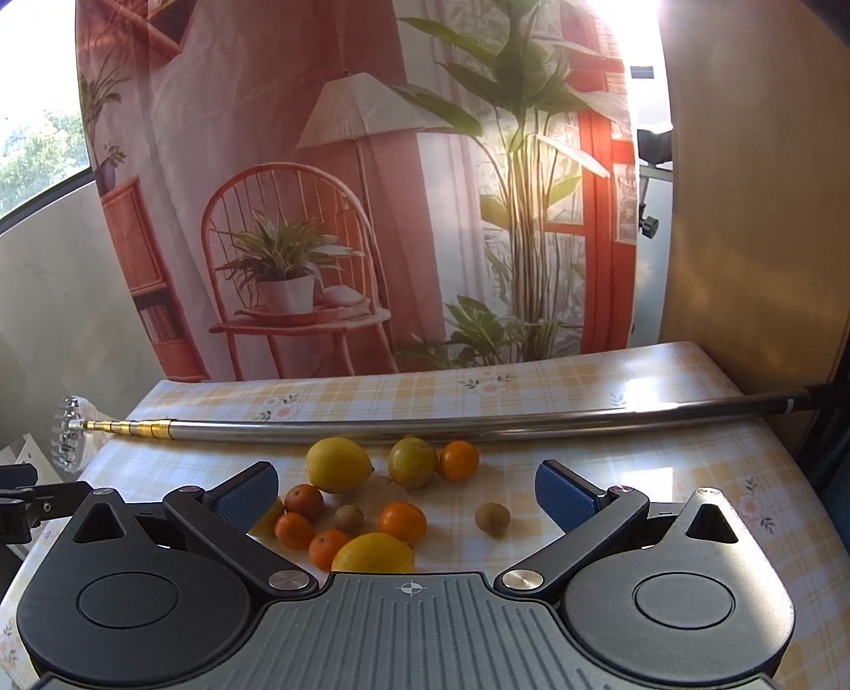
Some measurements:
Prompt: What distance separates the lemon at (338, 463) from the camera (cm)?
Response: 36.1 centimeters

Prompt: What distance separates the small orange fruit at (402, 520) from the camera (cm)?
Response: 31.4 centimeters

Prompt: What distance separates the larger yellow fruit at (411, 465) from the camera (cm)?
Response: 35.8 centimeters

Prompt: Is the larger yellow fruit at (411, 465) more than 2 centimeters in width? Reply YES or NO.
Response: YES

